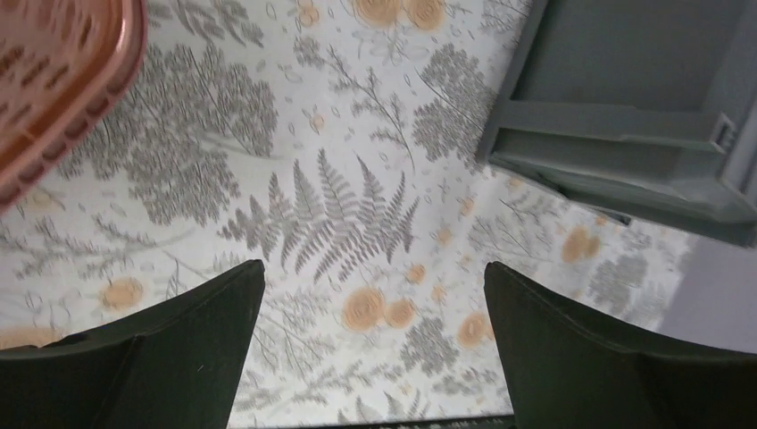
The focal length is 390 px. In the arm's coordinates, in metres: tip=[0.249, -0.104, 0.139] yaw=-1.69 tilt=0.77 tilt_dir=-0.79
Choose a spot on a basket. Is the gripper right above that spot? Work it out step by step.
Basket: pixel (71, 40)
Going straight down, the gripper lands at: (275, 196)
Gap right in the picture ≈ -0.093 m
Gap up in the picture ≈ 0.090 m
Picture right, in the arm's axes = (cos(yaw), sin(yaw)) = (cos(-1.69), sin(-1.69)) = (-0.119, -0.993)
Picture up, in the arm's axes = (-sin(yaw), cos(yaw)) = (0.993, -0.119)
Move = gap right × picture right + gap up × picture up = -0.093 × (-0.119, -0.993) + 0.090 × (0.993, -0.119) = (0.100, 0.082) m
New position = tip + move = (0.249, -0.104) + (0.100, 0.082) = (0.349, -0.022) m
Length of the move = √(0.100² + 0.082²) = 0.129 m
Lined up (within 0.02 m)? 0.129 ≥ 0.02, so no
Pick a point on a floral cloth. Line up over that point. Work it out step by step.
Floral cloth: pixel (279, 152)
Going straight down, the gripper lands at: (275, 196)
Gap right in the picture ≈ 0.004 m
Gap up in the picture ≈ 0.030 m
Picture right, in the arm's axes = (cos(yaw), sin(yaw)) = (cos(-1.69), sin(-1.69)) = (-0.119, -0.993)
Picture up, in the arm's axes = (-sin(yaw), cos(yaw)) = (0.993, -0.119)
Move = gap right × picture right + gap up × picture up = 0.004 × (-0.119, -0.993) + 0.030 × (0.993, -0.119) = (0.029, -0.008) m
New position = tip + move = (0.249, -0.104) + (0.029, -0.008) = (0.278, -0.112) m
Length of the move = √(0.029² + (-0.008)²) = 0.030 m
Lined up to begin with (within 0.02 m)? 0.030 ≥ 0.02, so no
